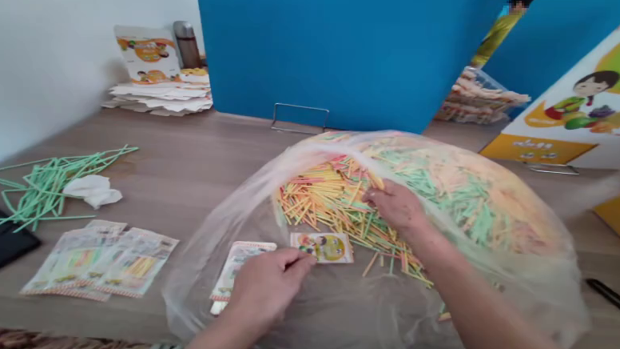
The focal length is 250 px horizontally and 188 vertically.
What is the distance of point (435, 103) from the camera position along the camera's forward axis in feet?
2.01

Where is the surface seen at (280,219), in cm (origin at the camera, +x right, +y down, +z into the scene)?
(-5.2, 10.6, 46.6)

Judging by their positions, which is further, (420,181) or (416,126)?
(416,126)

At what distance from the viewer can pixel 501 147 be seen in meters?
0.64

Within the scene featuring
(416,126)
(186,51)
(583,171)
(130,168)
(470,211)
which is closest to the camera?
(470,211)

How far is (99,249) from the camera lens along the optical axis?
0.39 m

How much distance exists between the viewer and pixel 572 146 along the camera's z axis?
2.138 ft

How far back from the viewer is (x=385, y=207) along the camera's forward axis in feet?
1.12

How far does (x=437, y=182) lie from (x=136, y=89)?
0.81 m

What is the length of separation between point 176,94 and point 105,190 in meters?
0.38

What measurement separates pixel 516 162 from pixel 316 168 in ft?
2.00

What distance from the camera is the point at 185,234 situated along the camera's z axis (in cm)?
45.2

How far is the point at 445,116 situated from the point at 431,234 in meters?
0.73

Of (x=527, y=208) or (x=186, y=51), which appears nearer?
(x=527, y=208)

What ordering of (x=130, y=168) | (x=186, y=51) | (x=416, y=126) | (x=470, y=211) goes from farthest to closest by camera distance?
(x=186, y=51) > (x=416, y=126) > (x=130, y=168) > (x=470, y=211)

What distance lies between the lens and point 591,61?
0.42m

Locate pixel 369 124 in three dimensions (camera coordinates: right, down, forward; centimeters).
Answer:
(16.7, -18.4, 67.2)

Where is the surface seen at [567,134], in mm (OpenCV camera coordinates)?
(658, -137, 607)

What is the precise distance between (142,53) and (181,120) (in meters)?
0.25

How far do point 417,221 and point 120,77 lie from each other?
0.91 m

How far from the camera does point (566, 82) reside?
466 mm

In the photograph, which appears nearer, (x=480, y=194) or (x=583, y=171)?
(x=480, y=194)

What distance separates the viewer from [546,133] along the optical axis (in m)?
0.61
